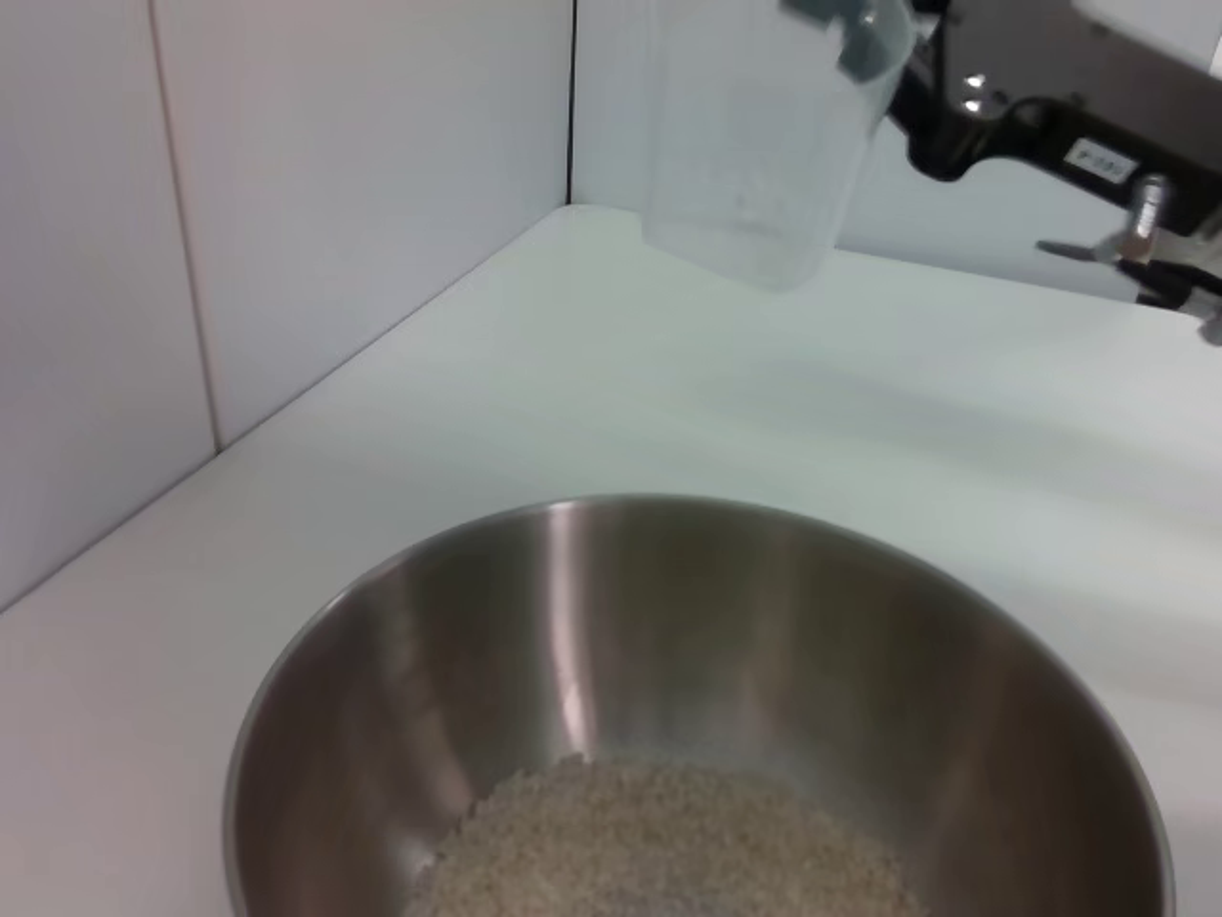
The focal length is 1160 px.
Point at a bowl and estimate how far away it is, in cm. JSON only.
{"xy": [707, 631], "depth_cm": 38.9}
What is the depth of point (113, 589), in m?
0.465
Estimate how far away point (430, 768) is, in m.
0.353
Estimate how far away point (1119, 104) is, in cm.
33.3
